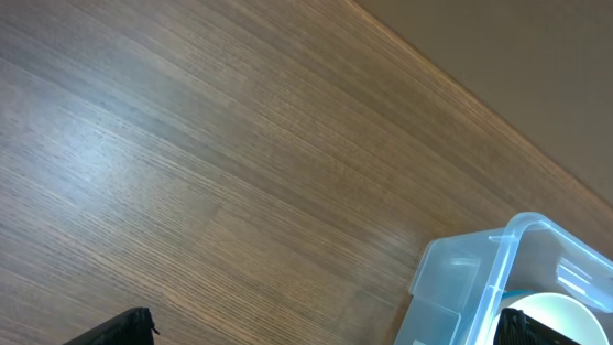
In this image, the depth of the container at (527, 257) is roughly 361 millimeters.
The side-to-side move that centers the gripper on the container is 204 millimeters right.
